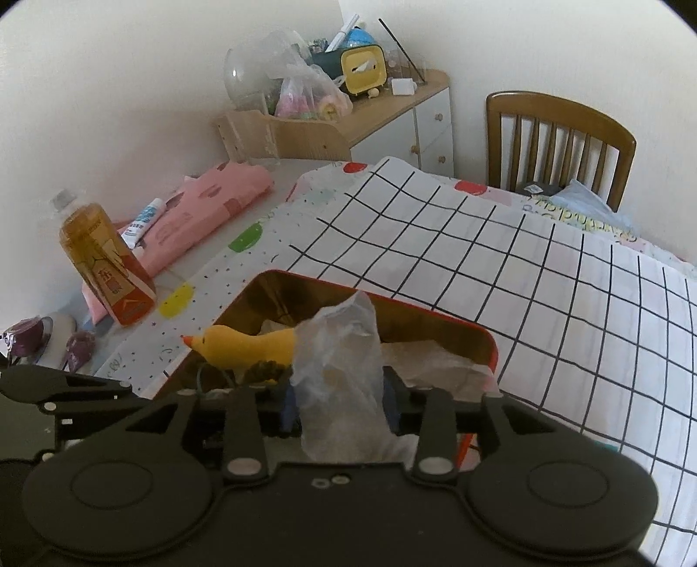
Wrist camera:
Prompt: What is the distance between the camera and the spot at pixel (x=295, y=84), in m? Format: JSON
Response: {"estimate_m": 0.532}

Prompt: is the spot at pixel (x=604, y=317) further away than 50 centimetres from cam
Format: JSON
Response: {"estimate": false}

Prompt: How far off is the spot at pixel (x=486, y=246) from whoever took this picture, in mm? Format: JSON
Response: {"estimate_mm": 306}

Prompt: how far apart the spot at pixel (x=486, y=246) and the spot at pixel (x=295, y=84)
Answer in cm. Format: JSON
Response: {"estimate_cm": 49.0}

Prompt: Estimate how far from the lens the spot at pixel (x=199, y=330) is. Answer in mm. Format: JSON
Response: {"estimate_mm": 309}

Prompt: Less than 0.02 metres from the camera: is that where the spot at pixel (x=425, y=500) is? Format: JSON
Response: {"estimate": false}

